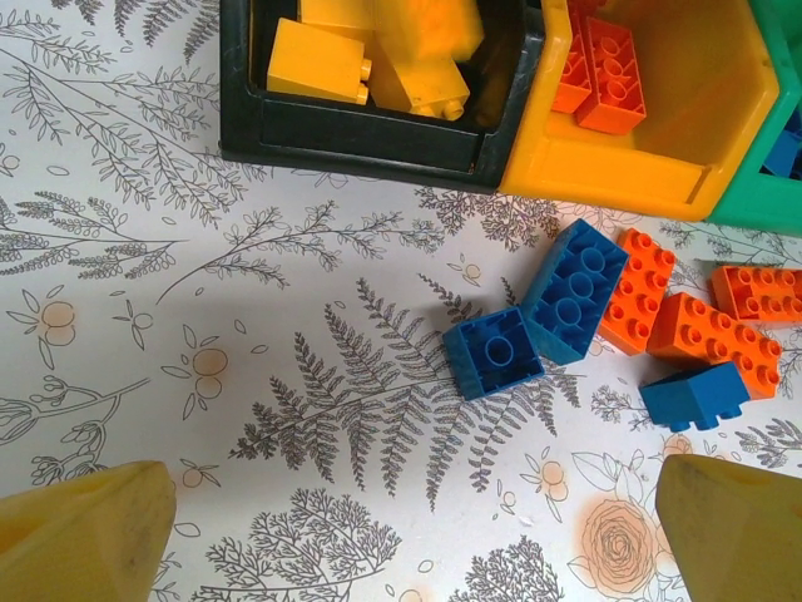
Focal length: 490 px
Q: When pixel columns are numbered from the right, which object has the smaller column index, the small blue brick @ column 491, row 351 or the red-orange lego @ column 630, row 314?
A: the red-orange lego
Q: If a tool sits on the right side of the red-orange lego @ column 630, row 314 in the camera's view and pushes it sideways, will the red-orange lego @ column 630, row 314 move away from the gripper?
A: no
